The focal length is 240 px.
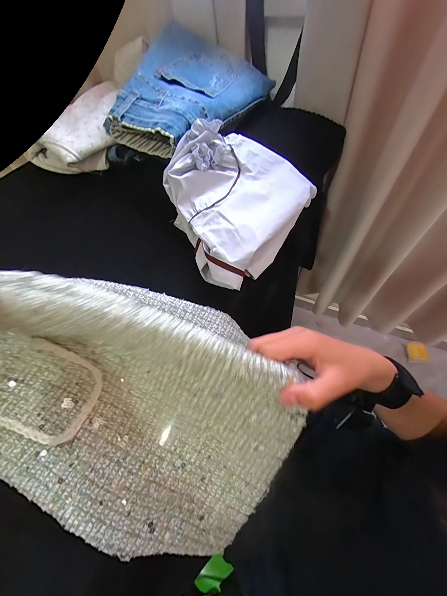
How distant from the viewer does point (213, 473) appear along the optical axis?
0.24m

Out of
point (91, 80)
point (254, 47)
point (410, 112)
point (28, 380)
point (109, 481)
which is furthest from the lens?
point (91, 80)

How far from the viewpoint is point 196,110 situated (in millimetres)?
385

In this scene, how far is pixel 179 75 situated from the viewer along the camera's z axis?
1.438ft

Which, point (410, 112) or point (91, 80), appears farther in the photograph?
point (91, 80)

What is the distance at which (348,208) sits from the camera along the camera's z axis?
2.056 ft

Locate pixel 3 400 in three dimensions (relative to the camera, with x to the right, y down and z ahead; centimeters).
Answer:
(-21.5, 10.0, 23.8)

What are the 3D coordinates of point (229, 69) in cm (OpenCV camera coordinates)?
(1.1, -42.6, 45.5)

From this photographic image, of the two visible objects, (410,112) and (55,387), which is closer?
(55,387)

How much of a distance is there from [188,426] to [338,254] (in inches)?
27.65

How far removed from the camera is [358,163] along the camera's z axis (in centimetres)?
48.4

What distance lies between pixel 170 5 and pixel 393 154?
50.4cm

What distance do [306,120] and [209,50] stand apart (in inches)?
9.12

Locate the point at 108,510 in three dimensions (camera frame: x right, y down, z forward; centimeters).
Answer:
(-10.3, 19.0, 21.8)

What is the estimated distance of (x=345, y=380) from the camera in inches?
7.50

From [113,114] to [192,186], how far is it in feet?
0.62

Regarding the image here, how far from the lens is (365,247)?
717 mm

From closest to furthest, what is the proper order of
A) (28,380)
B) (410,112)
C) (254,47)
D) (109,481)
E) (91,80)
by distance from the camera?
(109,481) → (28,380) → (410,112) → (254,47) → (91,80)

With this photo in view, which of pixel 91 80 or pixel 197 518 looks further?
pixel 91 80

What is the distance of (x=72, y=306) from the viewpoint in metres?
0.19

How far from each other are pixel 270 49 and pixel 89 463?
728 millimetres

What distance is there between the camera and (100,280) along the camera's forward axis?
32.7 centimetres
